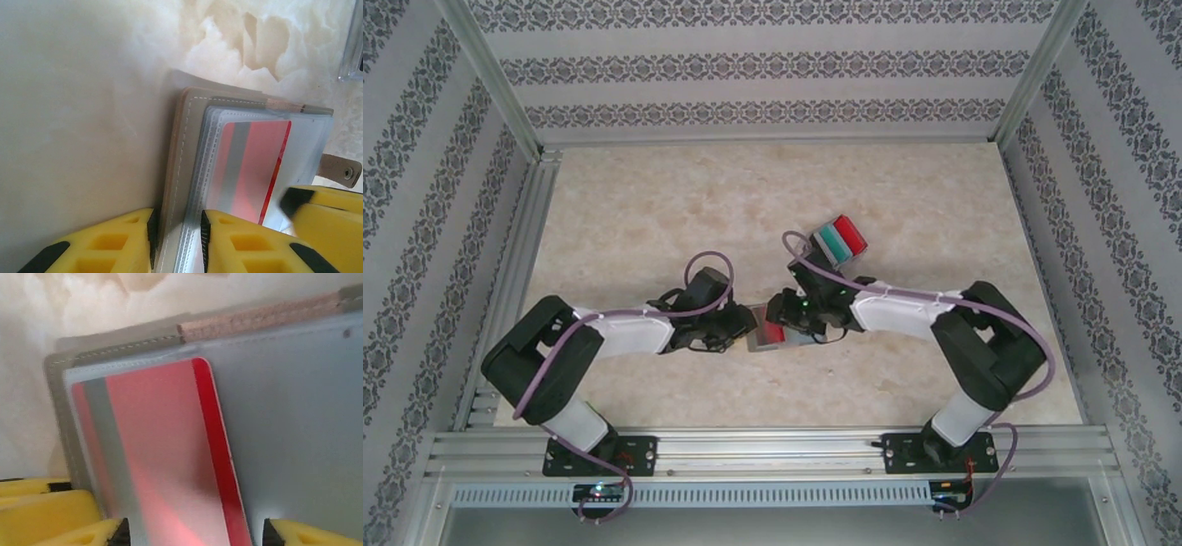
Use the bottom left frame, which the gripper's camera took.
Query: What's the approach distance from the fingertips to the red card seen at column 165, row 466?
Result: about 2.4 cm
Query: What lateral and vertical jog brings the TCP onto the line toward the red card seen at column 165, row 466?
Result: left: 0.9 cm and up: 0.3 cm
